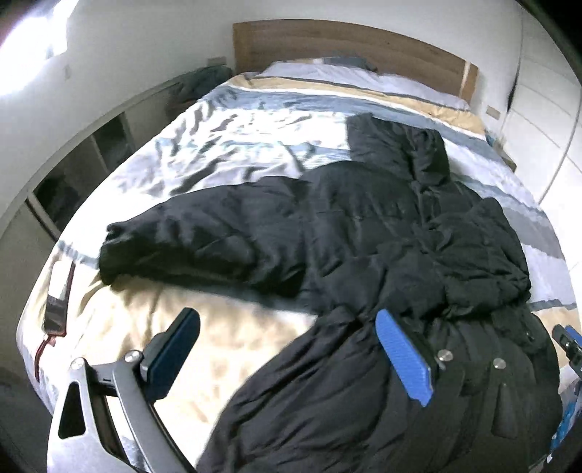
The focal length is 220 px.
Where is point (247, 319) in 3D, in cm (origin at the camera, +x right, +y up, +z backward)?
(-5.0, -9.2, -25.9)

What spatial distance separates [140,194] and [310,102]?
757 mm

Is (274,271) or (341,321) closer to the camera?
(341,321)

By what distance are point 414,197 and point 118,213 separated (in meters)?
0.586

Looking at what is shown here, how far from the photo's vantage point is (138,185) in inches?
16.52

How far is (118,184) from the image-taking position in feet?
1.354

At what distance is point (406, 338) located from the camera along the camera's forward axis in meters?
0.075

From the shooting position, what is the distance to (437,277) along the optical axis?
22.8 centimetres

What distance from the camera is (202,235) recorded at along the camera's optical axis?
255mm

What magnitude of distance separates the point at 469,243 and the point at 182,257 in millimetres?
378

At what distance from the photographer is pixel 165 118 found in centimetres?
117.1

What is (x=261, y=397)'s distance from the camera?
0.180m

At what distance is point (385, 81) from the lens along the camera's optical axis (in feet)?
3.238

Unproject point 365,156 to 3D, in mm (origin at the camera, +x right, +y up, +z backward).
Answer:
(165, 188, -438)

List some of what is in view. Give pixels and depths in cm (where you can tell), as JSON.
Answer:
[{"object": "big black puffer jacket", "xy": [363, 226], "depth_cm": 30.8}, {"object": "wooden headboard", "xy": [345, 43]}, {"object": "phone", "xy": [58, 294]}]

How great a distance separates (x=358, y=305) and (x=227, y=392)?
0.578ft

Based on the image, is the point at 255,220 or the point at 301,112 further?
the point at 301,112

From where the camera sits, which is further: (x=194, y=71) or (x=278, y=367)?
(x=194, y=71)
